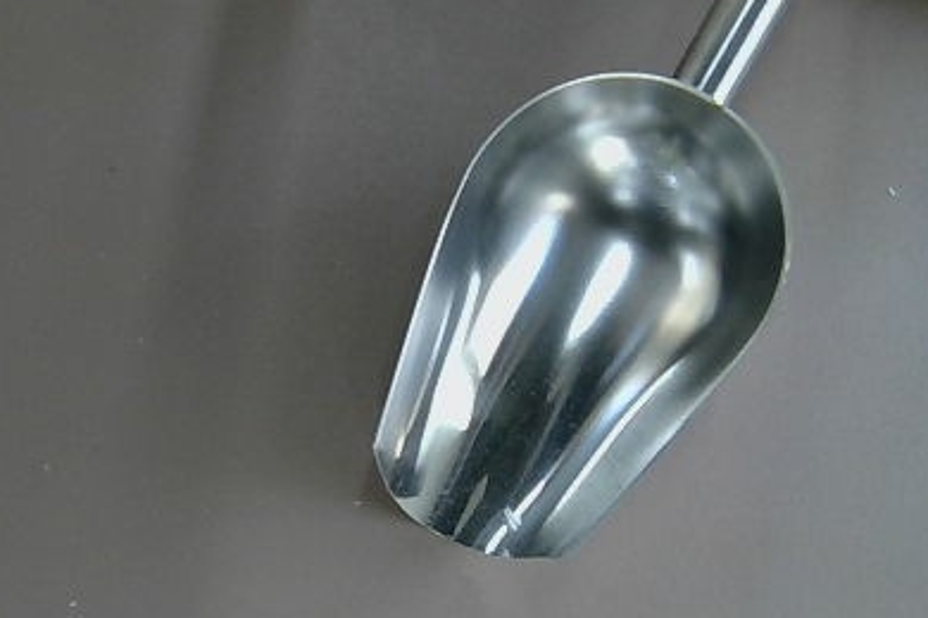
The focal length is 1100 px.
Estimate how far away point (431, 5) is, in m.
0.360
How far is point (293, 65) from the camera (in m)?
0.357
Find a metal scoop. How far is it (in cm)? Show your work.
Pixel: (607, 262)
Edges: (483, 147), (778, 278)
Apparent size = sqrt((778 - 483)^2 + (278 - 147)^2) = 323 px
Physical size ≈ 9.5 cm
Distance = focal length * physical size / apparent size = 1100 * 9.5 / 323 = 32.4 cm
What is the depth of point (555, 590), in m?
0.357
